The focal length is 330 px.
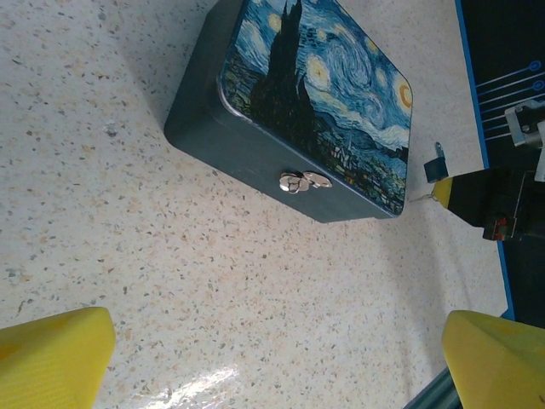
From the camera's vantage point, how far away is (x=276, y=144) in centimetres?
18.3

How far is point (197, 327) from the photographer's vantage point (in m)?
0.215

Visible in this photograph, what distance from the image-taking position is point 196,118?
0.183 m

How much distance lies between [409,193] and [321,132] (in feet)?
0.849

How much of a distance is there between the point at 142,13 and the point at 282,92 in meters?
0.116

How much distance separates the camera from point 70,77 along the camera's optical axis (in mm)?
185

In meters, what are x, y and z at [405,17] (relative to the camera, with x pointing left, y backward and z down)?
(-0.195, -0.480, -0.273)

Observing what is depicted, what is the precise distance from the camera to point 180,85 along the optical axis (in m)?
0.225

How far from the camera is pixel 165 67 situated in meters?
0.224

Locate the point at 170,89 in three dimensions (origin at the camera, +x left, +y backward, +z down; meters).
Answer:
(0.069, -0.225, -0.078)

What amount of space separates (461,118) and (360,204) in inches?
17.85

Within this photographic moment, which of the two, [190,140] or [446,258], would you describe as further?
[446,258]

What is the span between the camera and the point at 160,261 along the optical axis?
0.672 ft

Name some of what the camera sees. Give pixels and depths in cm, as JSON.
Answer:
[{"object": "padlock", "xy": [436, 167], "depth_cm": 38.9}]

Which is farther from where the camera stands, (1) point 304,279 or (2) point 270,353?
(1) point 304,279

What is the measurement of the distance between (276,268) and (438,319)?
284 millimetres

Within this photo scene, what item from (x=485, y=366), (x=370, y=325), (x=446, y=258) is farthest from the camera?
(x=446, y=258)

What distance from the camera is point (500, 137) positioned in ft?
2.100
